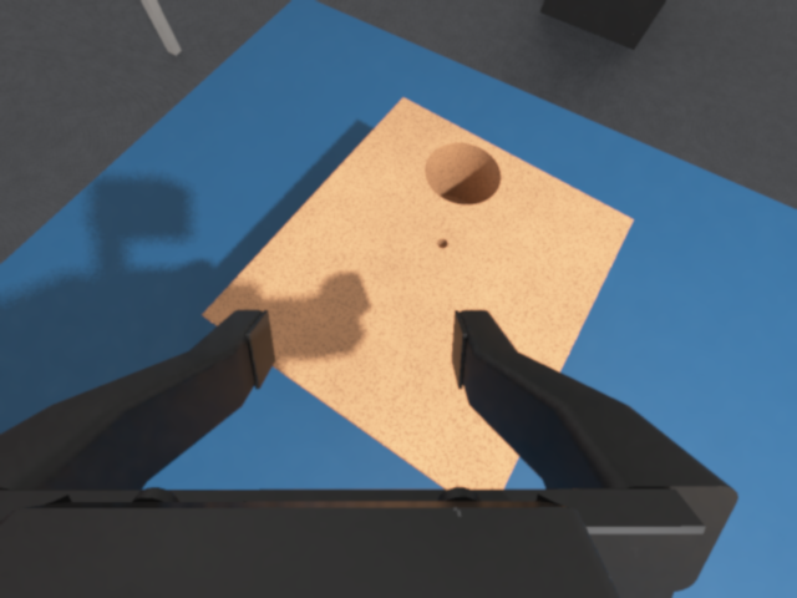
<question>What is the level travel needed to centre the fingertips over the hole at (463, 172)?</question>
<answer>13.0 cm</answer>
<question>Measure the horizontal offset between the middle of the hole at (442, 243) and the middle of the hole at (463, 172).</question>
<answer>5.0 cm</answer>
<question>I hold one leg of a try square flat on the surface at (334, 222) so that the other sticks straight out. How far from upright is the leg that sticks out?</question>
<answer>0°</answer>
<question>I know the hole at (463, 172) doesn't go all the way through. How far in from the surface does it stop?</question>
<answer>5.2 cm</answer>
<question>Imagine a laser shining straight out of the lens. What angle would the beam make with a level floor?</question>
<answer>69°</answer>
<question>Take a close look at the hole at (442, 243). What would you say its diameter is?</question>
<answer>0.6 cm</answer>
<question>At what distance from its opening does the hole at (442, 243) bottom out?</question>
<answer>0.7 cm</answer>
